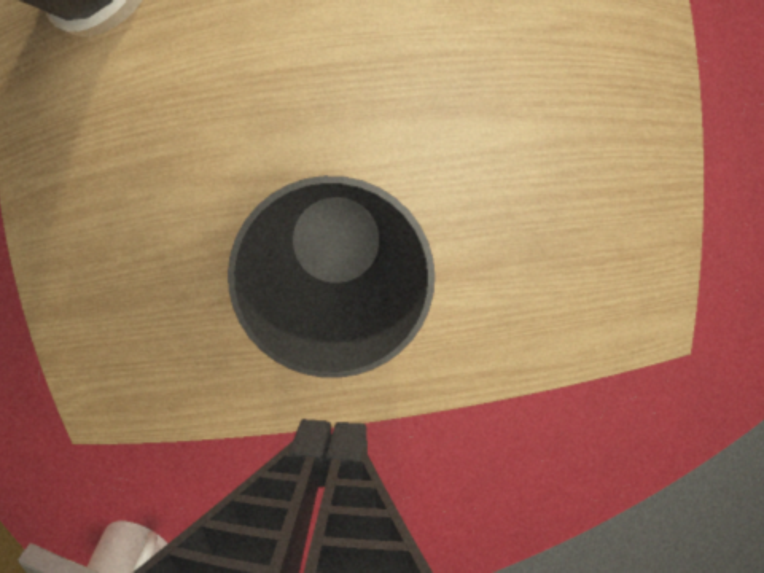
How far across, left or right, is the mug at (124, 548) from the jaws (cm)? A rough figure will do. 24 cm to the left
how much further forward from the fingertips to the spot at pixel (674, 419)
[cm] A rough figure will do. 22 cm
With respect to the gripper, is the spot at pixel (551, 301) located on the left or on the right? right
How far should you strafe to line up with the spot at pixel (674, 419) (cm)? A rough figure will do. 28 cm to the right
